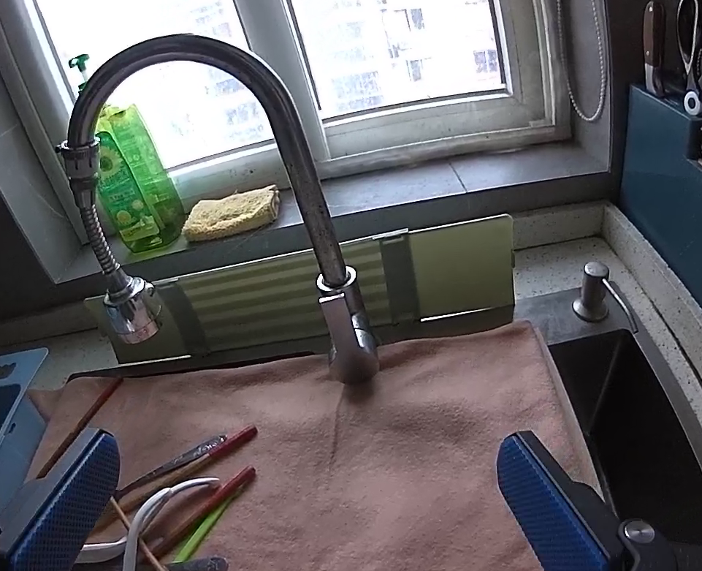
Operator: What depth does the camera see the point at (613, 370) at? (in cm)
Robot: 43.5 centimeters
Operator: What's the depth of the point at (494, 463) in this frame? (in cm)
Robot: 30.3 centimeters
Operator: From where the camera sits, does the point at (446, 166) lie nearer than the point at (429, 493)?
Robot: no
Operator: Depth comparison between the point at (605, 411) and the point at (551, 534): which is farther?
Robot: the point at (605, 411)
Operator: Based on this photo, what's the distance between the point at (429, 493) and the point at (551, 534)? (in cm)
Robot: 23.4 centimeters
